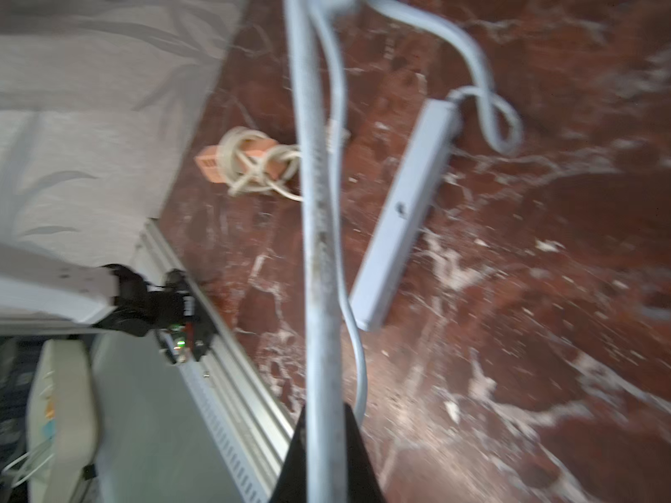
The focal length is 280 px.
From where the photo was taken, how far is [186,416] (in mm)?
484

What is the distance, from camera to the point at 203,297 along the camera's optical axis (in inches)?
20.20

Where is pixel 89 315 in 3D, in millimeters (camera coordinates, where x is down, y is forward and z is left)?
(82, 372, 337)

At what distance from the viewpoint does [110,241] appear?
2.235 ft

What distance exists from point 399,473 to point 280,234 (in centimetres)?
31.4

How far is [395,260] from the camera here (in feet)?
0.958

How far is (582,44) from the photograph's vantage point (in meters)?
0.263

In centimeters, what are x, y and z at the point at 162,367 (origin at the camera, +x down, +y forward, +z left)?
(21.8, 55.4, 35.0)

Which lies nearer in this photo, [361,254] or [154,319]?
[361,254]

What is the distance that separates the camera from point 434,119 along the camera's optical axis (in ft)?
0.935

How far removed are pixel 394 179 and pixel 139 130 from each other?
1.998 ft

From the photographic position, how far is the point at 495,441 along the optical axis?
0.247m

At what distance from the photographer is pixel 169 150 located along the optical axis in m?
0.680

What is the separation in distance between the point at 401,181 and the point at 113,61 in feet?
2.076

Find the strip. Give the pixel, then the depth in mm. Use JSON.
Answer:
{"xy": [406, 208], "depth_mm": 285}

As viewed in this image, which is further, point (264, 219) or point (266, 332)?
point (264, 219)

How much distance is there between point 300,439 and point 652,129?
0.326m
